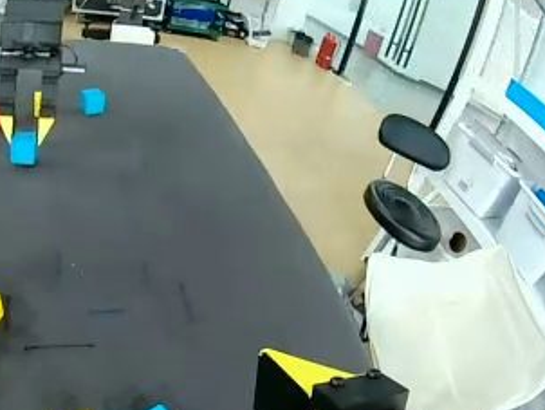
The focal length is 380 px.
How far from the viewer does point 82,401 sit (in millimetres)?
224

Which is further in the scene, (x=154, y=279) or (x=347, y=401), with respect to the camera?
(x=154, y=279)

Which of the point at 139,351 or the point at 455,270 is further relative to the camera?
the point at 455,270

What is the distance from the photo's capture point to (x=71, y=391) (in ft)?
0.742

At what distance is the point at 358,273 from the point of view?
1.792 meters

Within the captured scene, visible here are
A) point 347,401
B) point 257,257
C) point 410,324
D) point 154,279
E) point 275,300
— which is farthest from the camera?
point 410,324

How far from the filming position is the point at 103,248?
0.343 metres

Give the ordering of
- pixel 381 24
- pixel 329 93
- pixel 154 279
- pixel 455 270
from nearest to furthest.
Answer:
pixel 154 279 < pixel 455 270 < pixel 329 93 < pixel 381 24

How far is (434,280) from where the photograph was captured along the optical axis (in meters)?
1.105

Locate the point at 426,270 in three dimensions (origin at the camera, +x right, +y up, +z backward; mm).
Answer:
(499, -187, -1121)

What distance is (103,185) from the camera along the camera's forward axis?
0.413 meters

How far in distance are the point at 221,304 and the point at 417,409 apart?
2.680 feet

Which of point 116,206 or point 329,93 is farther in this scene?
point 329,93

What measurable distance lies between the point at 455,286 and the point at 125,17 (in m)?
2.631

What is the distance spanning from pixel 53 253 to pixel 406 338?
3.178ft

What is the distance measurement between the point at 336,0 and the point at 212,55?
7.167 ft

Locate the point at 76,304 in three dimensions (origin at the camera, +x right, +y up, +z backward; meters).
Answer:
(-0.162, -0.086, -0.284)

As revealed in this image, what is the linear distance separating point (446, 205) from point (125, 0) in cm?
241.9

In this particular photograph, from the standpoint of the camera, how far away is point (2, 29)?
0.297 m

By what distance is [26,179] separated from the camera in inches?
14.51

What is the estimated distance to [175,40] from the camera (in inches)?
141.64

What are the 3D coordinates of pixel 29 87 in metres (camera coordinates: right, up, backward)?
(-0.397, 0.211, -0.533)

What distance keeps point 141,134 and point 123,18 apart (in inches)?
95.69
